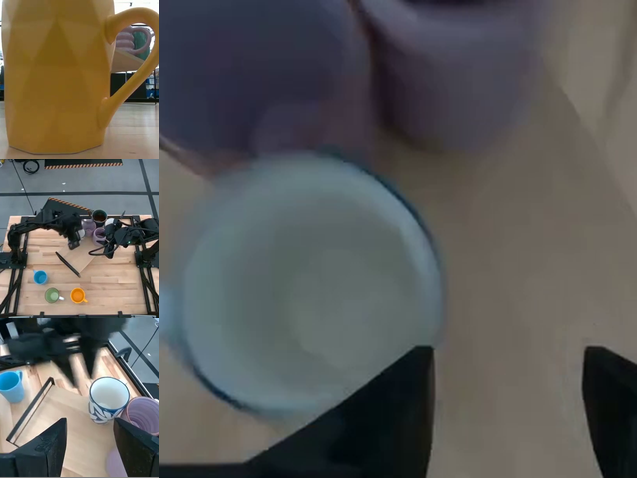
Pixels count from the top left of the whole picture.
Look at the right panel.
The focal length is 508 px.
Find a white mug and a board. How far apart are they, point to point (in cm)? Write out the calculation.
White mug: pixel (308, 302), depth: about 15.9 cm
Board: pixel (562, 282), depth: about 27.8 cm
Gap in the image plane: about 10.2 cm
Depth gap = 27.8 - 15.9 = 11.9 cm
Straight-line distance = sqrt(gap in the image plane^2 + depth gap^2) = sqrt(10.2^2 + 11.9^2) = 15.7 cm
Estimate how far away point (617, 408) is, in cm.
8.7
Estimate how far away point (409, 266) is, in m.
0.163
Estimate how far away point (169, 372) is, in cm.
38.8
